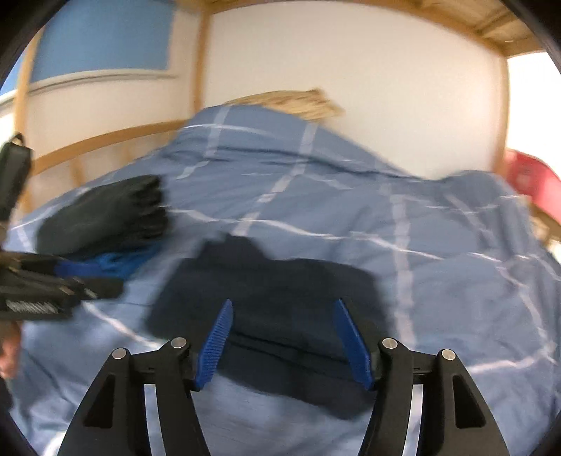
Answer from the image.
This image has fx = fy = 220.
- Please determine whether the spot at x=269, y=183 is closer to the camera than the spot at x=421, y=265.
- no
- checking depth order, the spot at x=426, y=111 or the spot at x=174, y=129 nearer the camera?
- the spot at x=426, y=111
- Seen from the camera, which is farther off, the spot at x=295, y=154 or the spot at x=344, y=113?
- the spot at x=344, y=113
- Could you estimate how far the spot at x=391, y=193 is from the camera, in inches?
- approx. 24.2 inches
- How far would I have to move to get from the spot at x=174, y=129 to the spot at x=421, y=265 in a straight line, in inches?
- approx. 51.9 inches
